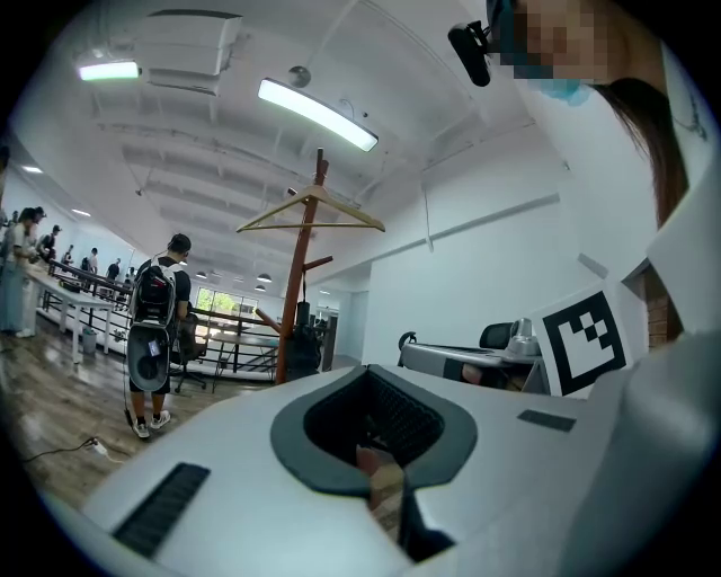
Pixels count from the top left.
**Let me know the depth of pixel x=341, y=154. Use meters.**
2.110 m.

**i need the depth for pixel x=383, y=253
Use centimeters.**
I'd estimate 228.1 cm.

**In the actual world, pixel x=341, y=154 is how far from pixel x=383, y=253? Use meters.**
Straight line: 1.582 m.

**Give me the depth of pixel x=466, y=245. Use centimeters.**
Somewhere near 141.1 cm.

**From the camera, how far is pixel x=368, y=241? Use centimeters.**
Looks like 265.3 cm.

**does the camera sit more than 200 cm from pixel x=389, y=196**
Yes.

